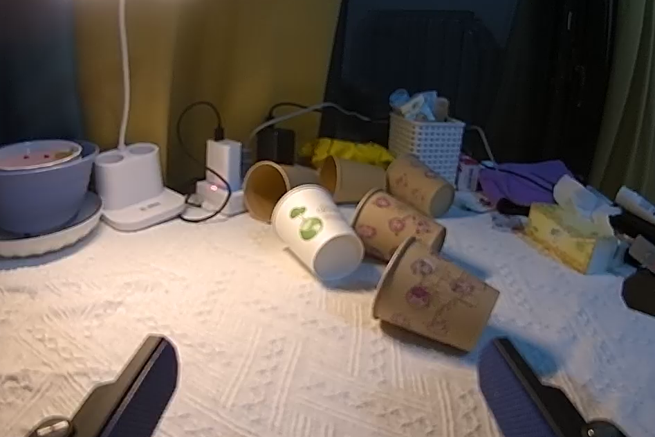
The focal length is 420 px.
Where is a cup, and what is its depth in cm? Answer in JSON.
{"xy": [425, 293], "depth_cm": 30.2}
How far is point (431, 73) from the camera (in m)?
0.948
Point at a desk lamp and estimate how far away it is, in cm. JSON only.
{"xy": [137, 199], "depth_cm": 49.0}
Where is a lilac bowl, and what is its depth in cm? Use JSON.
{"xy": [29, 203], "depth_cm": 35.3}
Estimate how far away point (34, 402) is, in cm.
20.5
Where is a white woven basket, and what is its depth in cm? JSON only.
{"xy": [436, 143], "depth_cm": 64.2}
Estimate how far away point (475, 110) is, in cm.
109.4
